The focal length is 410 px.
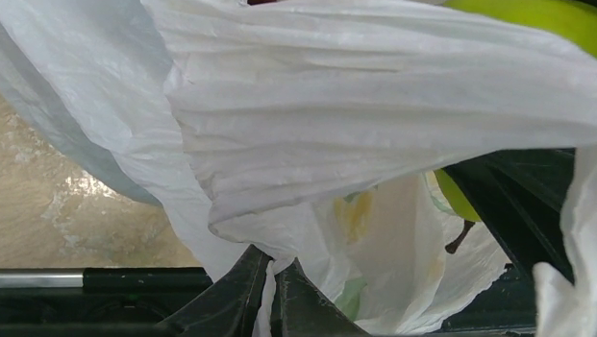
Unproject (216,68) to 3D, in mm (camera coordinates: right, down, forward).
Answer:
(-24, -29, 119)

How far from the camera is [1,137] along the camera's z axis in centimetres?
24.9

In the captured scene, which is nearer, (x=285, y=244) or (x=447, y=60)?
(x=447, y=60)

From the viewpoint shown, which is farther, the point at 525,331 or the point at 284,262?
the point at 525,331

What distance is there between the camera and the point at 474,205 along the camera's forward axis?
13.5 cm

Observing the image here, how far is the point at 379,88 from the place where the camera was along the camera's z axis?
0.10 metres

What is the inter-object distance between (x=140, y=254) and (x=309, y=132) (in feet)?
0.73

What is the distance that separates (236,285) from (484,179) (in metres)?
0.09

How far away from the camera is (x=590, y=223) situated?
90mm

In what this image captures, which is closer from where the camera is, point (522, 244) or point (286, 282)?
point (286, 282)

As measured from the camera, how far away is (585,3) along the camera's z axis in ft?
0.45

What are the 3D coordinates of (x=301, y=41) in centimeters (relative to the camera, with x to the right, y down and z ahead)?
(0.1, -3.3, 10.7)

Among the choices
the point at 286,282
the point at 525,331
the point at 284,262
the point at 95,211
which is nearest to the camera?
the point at 286,282

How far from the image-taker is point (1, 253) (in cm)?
26.7

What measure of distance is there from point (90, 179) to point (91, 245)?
4.8 cm

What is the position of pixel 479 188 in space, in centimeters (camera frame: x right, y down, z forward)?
(5.9, 0.7, 13.4)

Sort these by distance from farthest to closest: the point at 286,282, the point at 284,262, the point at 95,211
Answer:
1. the point at 95,211
2. the point at 284,262
3. the point at 286,282

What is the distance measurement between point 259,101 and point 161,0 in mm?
44

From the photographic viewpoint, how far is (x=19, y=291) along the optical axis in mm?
273

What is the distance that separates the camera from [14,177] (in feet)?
0.84

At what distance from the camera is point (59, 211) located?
268 mm

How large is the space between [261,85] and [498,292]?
0.34m

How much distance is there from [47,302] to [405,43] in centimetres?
28.9
